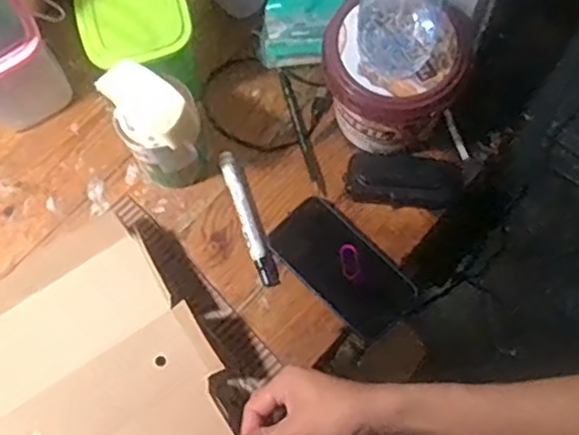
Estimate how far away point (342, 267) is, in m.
0.64
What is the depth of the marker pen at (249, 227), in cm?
65.6
